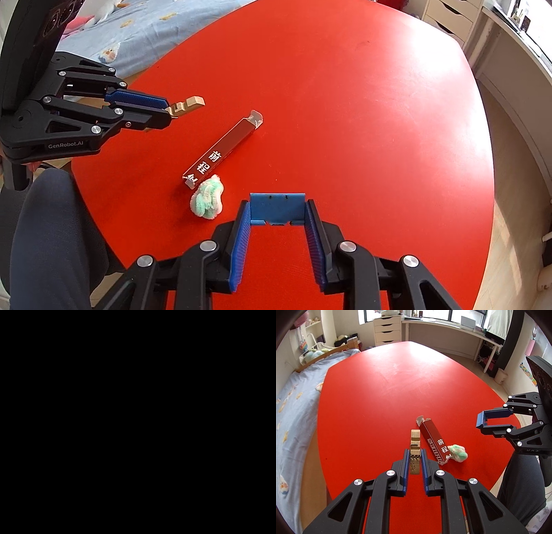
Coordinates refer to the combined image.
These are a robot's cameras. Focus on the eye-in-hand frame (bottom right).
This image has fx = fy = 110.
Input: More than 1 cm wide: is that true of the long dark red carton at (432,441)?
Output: Yes
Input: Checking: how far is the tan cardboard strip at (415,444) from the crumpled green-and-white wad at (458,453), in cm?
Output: 7.6
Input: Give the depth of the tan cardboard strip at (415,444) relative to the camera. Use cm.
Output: 12.6
